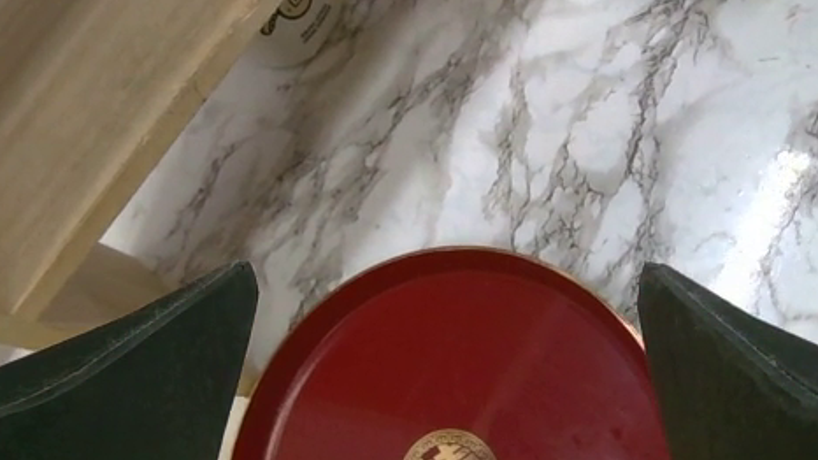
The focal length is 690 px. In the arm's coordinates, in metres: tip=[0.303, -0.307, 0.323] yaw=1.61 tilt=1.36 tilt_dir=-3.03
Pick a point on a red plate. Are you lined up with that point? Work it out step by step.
Red plate: pixel (452, 445)
Spot straight below the gripper: (629, 445)
Error right in the picture ≈ -0.112 m
Error up in the picture ≈ 0.005 m
Picture right, in the arm's axes = (cos(yaw), sin(yaw)) = (cos(1.61), sin(1.61)) = (-0.039, 0.999)
Picture up, in the arm's axes = (-sin(yaw), cos(yaw)) = (-0.999, -0.039)
Move = error right * picture right + error up * picture up = -0.112 * (-0.039, 0.999) + 0.005 * (-0.999, -0.039) = (-0.001, -0.112) m
Target = tip + move = (0.303, -0.307) + (-0.001, -0.112) = (0.302, -0.419) m
Distance to move = sqrt((-0.001)^2 + (-0.112)^2) = 0.112 m
Lined up (within 0.02 m)? 0.112 >= 0.02, so no
